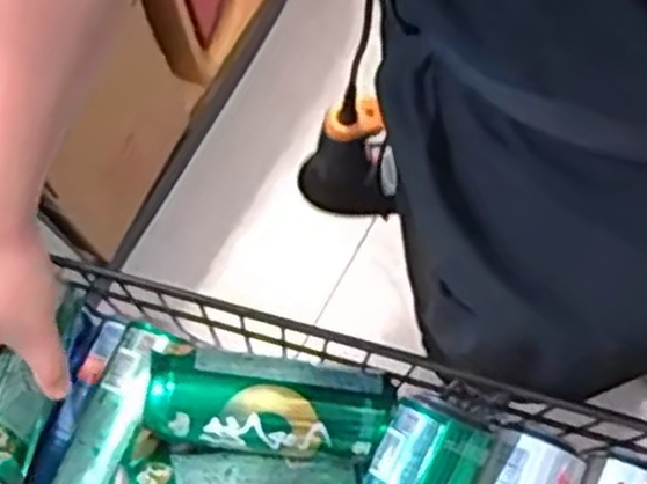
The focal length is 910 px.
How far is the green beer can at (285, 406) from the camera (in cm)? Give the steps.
Edges: (146, 389), (387, 425)
Physical size ≈ 16.3 cm
Apparent size = √((387 − 146)² + (425 − 389)²) = 244 px
Depth = focal length × physical size / apparent size = 910 × 16.3 / 244 = 60.8 cm
